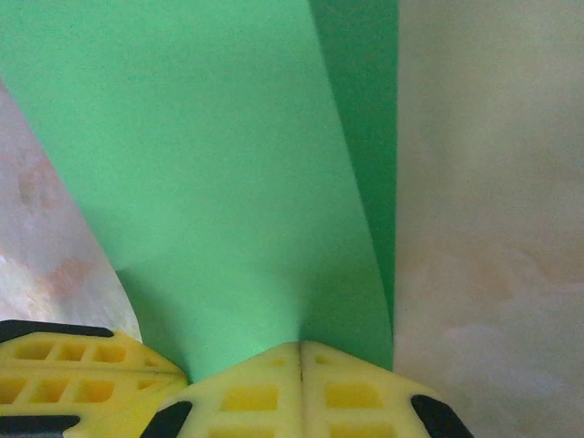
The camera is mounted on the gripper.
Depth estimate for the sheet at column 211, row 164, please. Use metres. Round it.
About 0.09m from the camera.

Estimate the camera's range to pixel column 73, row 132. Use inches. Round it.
Approximately 5in.

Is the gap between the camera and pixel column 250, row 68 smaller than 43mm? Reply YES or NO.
NO

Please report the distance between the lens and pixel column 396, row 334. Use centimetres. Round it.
The depth is 8cm.

